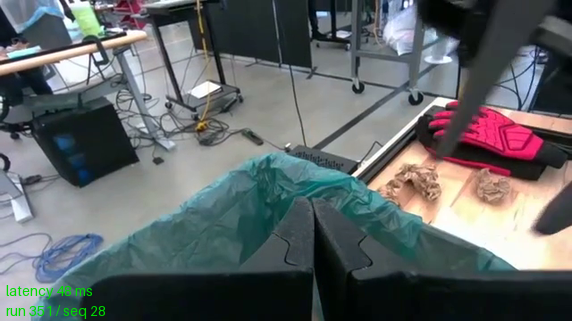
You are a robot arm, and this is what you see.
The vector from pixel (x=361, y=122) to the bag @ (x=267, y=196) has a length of 219 cm.
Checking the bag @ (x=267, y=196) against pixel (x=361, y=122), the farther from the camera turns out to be pixel (x=361, y=122).
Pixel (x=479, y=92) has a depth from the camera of 13 cm.
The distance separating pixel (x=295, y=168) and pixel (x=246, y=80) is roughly 347 cm.
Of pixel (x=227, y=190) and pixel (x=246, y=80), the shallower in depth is pixel (x=227, y=190).
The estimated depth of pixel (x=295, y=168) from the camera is 23 cm.
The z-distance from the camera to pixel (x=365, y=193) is 19 cm.
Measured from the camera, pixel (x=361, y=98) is 269 cm away.
